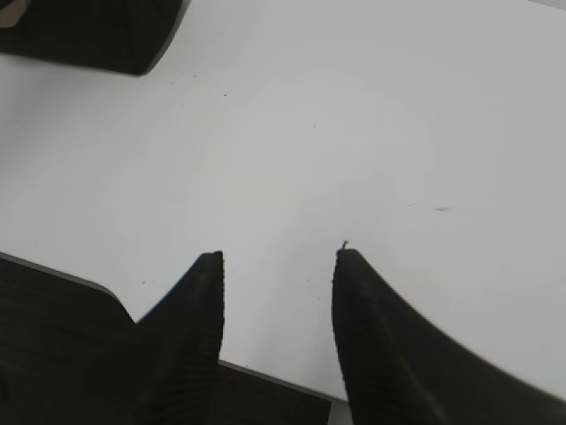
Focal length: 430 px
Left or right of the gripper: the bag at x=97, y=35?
Left.

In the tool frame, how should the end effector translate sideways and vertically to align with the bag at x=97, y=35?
16.7 cm left; 4.0 cm up.

